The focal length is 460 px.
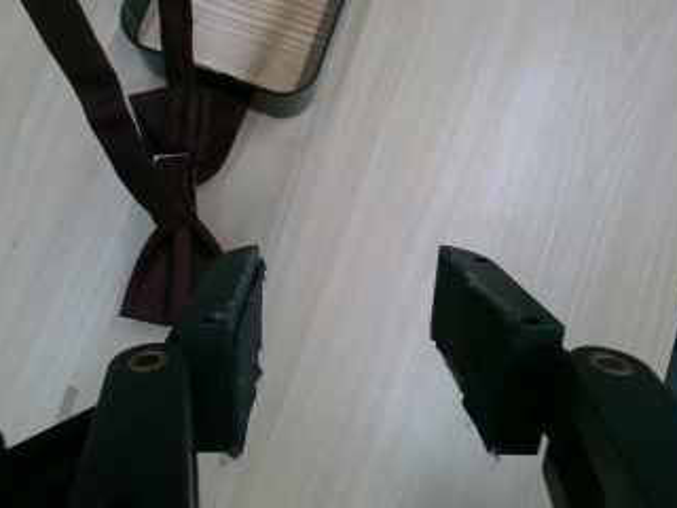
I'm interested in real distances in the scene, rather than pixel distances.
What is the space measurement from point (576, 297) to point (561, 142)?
0.280ft

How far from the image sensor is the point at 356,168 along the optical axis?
0.25 meters

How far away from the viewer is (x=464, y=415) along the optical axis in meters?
0.24

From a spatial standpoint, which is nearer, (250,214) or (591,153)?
(250,214)

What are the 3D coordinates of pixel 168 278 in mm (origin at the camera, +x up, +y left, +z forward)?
(-12, 82, 217)

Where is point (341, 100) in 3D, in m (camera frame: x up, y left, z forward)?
(0.083, -0.001, 0.249)

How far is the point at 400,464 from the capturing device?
23.4 cm

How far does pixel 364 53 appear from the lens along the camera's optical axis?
9.97 inches

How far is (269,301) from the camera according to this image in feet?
0.77

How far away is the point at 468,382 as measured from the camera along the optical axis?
0.287ft

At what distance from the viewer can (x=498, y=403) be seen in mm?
77

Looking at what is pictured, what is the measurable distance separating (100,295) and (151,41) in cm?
13.2

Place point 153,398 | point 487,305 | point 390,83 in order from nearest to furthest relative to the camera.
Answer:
point 153,398
point 487,305
point 390,83

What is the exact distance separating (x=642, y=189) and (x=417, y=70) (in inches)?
5.57

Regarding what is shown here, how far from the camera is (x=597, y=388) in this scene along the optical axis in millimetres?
65

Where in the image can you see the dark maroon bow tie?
[168, 267]

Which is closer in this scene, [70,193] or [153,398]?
[153,398]

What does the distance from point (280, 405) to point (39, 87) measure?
208 millimetres
